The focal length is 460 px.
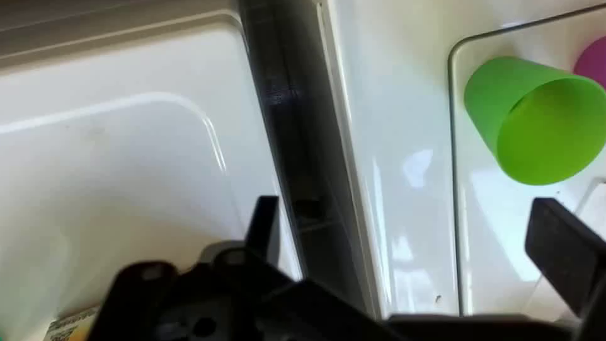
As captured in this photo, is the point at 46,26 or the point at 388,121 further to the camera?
the point at 46,26

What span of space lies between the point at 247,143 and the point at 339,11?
4.64 inches

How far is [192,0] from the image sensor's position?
0.408 meters

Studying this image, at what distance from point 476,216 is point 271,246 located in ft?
1.115

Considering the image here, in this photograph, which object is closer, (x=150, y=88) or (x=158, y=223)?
(x=150, y=88)

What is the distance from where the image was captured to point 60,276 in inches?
15.50

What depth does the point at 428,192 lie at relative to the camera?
1.320ft

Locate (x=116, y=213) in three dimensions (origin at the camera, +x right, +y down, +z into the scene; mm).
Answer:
(-148, 34, 372)

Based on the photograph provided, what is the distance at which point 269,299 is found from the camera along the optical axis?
0.306 feet

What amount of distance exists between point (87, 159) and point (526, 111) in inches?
13.32

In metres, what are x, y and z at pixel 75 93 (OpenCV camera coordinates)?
(-0.155, -0.053, 0.320)

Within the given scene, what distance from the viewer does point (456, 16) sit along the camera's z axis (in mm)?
331

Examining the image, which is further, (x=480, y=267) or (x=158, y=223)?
(x=480, y=267)

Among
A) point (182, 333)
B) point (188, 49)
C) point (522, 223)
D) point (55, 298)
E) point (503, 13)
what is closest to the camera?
point (182, 333)

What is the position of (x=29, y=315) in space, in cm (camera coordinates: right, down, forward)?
(-23.5, 12.5, 40.8)

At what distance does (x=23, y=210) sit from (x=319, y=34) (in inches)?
10.46

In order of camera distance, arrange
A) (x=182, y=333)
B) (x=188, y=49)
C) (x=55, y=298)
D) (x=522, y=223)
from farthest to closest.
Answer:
(x=522, y=223)
(x=55, y=298)
(x=188, y=49)
(x=182, y=333)

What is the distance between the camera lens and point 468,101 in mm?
346

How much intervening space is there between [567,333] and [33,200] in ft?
1.217

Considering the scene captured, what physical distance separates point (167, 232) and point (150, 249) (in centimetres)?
2.3

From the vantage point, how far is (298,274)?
1.396 ft

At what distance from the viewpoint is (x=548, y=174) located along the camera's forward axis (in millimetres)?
310

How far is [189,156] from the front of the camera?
0.353 meters
